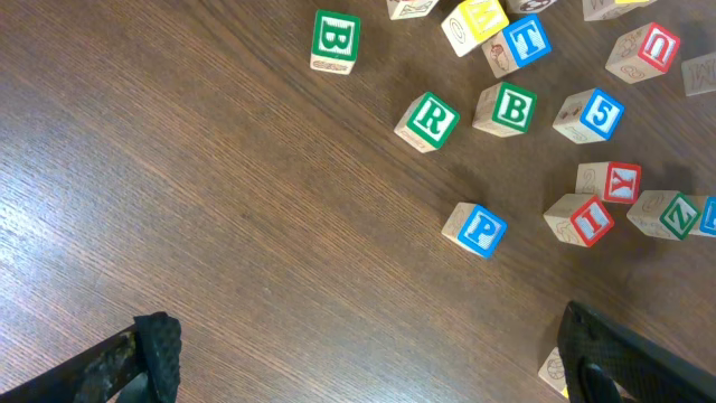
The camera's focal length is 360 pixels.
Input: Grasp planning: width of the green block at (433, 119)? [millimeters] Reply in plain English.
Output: The green block at (433, 119) is roughly 29 mm across.
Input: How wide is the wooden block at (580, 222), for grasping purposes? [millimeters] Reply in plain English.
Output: The breadth of the wooden block at (580, 222) is about 42 mm.
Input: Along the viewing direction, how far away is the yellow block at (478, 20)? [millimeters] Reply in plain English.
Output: The distance from the camera to the yellow block at (478, 20) is 256 mm.
